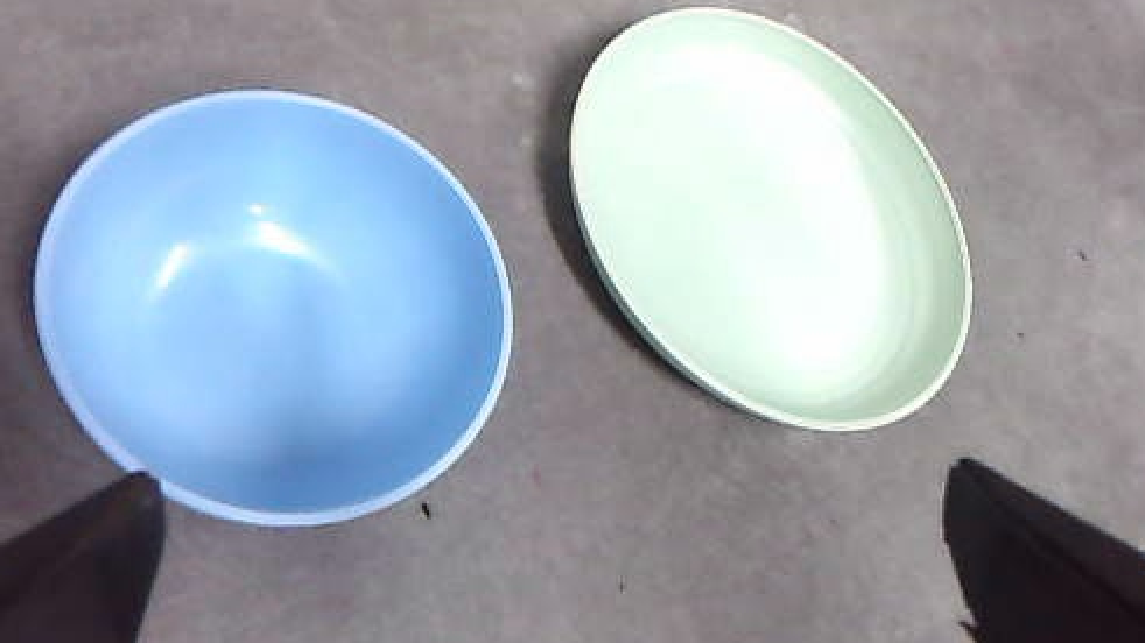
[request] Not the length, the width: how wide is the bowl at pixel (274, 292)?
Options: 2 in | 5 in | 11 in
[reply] 5 in
